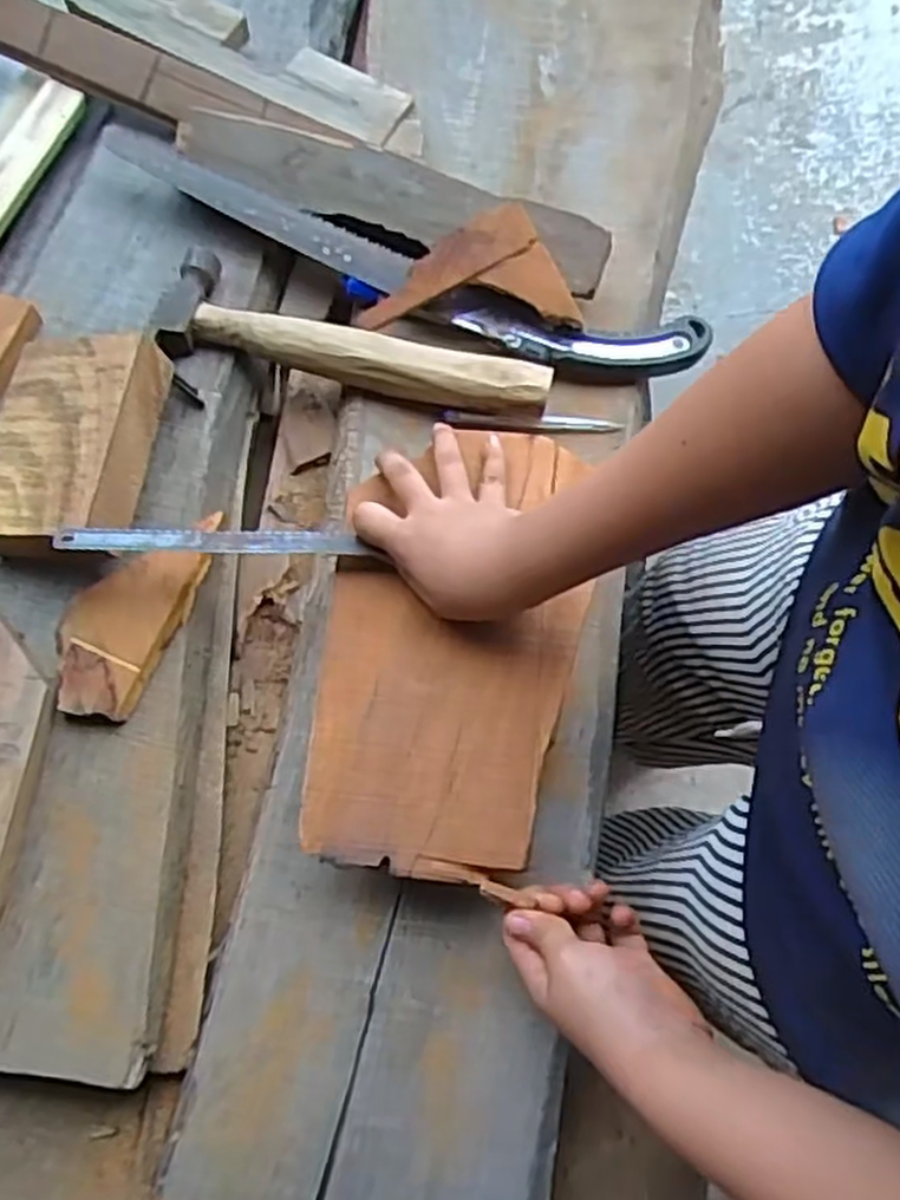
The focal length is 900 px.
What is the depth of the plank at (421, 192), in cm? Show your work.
Edge pixels: (179, 130), (606, 263)
Physical size across the view ~ 34.6 cm
Size in pixels = sqrt((606 - 179)**2 + (263 - 130)**2) = 447 px
Depth = focal length * physical size / size in pixels = 900 * 34.6 / 447 = 69.7 cm
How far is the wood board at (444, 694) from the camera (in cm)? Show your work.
Edge pixels: (507, 433), (410, 879)
Physical size across the view ~ 28.7 cm
Size in pixels = sqrt((507 - 410)**2 + (879 - 433)**2) = 456 px
Depth = focal length * physical size / size in pixels = 900 * 28.7 / 456 = 56.6 cm
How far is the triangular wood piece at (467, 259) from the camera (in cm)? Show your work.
Edge pixels: (353, 321), (583, 318)
Physical size across the view ~ 17.3 cm
Size in pixels = sqrt((583 - 353)**2 + (321 - 318)**2) = 230 px
Depth = focal length * physical size / size in pixels = 900 * 17.3 / 230 = 67.7 cm
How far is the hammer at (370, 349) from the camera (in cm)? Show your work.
Edge pixels: (168, 294), (552, 383)
Physical size across the view ~ 29.7 cm
Size in pixels = sqrt((552 - 168)**2 + (383 - 294)**2) = 394 px
Depth = focal length * physical size / size in pixels = 900 * 29.7 / 394 = 67.8 cm
